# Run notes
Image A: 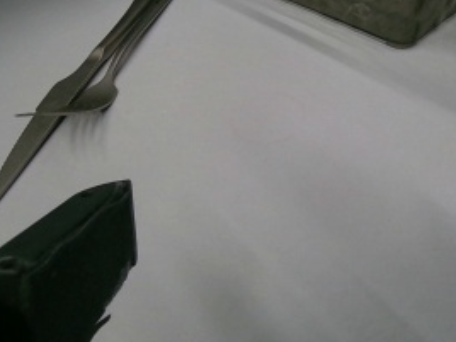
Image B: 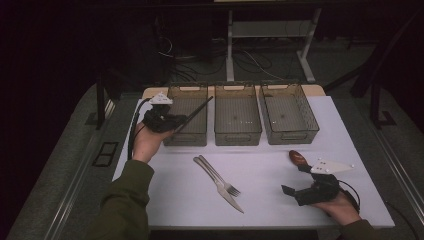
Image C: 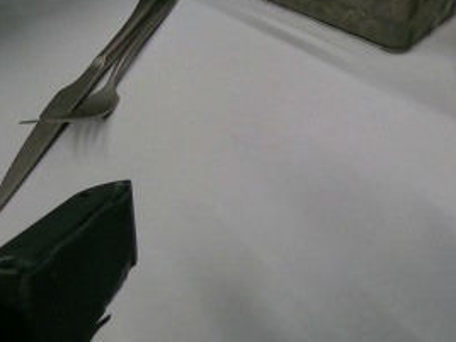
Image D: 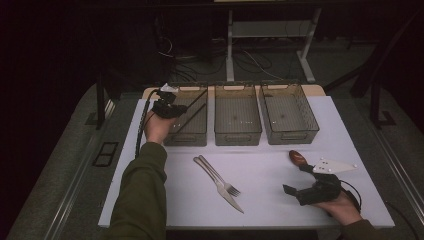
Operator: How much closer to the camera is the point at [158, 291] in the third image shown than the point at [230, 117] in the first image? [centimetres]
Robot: 5.0 cm
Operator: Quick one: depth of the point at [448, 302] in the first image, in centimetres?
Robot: 11.4 cm
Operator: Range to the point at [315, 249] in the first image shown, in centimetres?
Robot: 13.8 cm
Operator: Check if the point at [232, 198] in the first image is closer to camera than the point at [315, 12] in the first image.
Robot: yes
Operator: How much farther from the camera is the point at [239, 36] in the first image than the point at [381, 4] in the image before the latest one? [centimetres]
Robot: 4.7 cm
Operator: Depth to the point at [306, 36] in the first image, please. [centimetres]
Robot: 23.1 cm
